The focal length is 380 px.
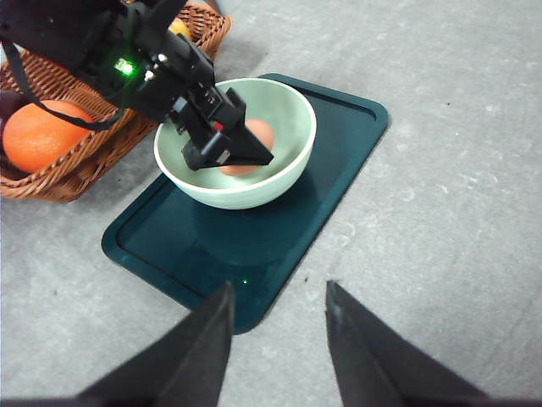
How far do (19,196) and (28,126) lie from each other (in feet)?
0.228

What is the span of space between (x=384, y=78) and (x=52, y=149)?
1.109 feet

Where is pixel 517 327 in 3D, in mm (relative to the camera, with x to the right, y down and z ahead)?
(162, 85, 260)

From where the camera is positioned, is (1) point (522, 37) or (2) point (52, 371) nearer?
(2) point (52, 371)

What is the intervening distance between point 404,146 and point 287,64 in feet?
0.601

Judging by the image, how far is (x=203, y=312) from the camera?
10.2 cm

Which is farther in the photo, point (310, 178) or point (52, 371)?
point (310, 178)

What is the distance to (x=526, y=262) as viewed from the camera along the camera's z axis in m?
0.286

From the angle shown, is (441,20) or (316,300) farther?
(441,20)

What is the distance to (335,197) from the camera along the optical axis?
33.1cm

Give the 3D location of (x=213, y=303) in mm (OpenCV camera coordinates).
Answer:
(-18, 28, 108)

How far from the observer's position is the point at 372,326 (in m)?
0.093

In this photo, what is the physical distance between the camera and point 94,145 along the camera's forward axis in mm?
326

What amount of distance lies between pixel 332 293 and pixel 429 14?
1.606 ft

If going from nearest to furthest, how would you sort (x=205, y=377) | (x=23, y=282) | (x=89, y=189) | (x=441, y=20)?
(x=205, y=377), (x=23, y=282), (x=89, y=189), (x=441, y=20)

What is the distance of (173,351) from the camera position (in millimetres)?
82

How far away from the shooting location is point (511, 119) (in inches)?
14.52

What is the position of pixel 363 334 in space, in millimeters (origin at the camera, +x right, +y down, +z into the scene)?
(20, 31, 89)

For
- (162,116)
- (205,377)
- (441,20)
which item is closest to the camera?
(205,377)

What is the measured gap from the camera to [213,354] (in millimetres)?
96

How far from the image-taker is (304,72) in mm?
449

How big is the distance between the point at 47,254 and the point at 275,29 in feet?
1.250

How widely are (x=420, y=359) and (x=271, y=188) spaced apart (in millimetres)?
217
